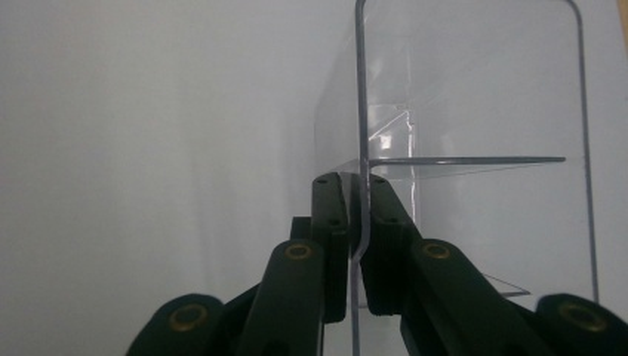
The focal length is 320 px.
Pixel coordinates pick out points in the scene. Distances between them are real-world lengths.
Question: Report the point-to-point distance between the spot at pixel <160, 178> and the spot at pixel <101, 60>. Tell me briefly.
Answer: The distance is about 76 millimetres.

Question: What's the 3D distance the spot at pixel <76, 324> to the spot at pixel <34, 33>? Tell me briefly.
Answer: The distance is about 158 millimetres.

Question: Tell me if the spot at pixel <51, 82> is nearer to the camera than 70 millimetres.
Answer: nope

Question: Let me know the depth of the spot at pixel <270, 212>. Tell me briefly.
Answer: Maybe 194 millimetres.

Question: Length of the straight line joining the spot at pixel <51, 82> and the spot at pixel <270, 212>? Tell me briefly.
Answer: About 140 millimetres, straight-line.

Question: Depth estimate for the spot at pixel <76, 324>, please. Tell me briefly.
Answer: It's about 166 millimetres away.

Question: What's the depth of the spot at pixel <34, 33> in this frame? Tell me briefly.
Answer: Depth: 176 millimetres.

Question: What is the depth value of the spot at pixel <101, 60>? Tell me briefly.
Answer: 182 millimetres from the camera.

